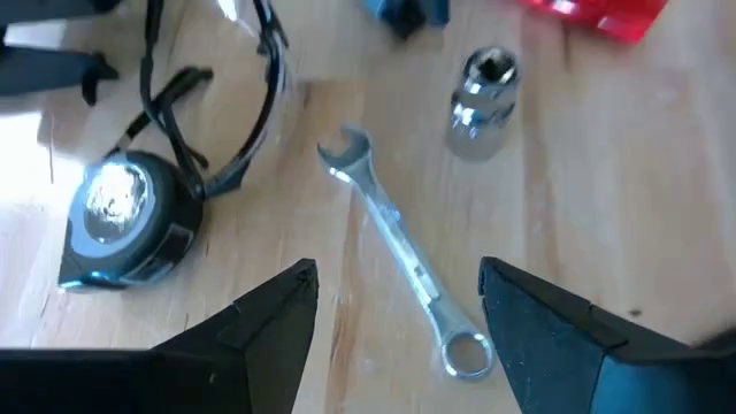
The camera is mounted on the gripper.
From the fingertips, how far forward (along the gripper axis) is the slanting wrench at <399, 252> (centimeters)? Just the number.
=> 6.6
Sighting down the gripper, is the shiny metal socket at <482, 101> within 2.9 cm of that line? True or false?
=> False.
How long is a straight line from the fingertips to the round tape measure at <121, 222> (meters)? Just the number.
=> 0.138
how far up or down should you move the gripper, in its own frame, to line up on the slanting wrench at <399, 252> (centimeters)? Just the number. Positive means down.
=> 2.5
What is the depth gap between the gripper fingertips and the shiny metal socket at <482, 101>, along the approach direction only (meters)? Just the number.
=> 0.057
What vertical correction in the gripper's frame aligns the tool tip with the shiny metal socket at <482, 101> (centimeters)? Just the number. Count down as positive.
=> -4.6
